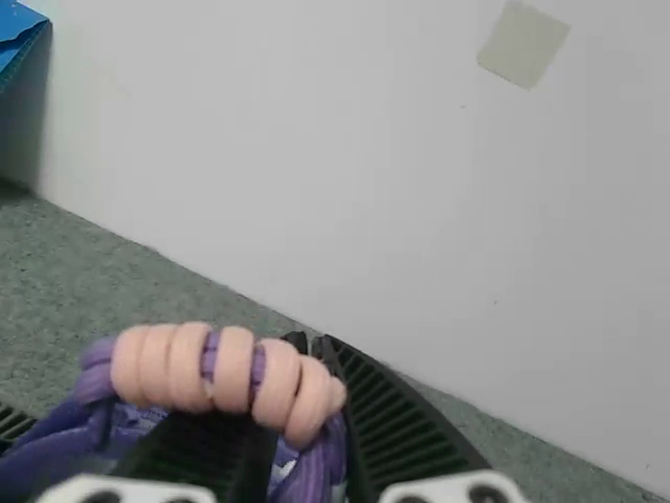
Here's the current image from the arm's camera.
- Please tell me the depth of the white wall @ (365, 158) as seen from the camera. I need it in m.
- 0.488 metres.
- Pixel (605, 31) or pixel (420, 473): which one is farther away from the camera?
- Pixel (605, 31).
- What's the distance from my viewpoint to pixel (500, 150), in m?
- 0.450 metres.
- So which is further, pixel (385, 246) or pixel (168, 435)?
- Pixel (385, 246).
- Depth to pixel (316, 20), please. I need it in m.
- 0.453 metres.
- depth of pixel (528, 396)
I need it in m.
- 0.534 metres.
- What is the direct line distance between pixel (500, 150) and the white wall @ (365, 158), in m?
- 0.132 metres.
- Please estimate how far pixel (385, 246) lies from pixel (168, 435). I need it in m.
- 0.441 metres.
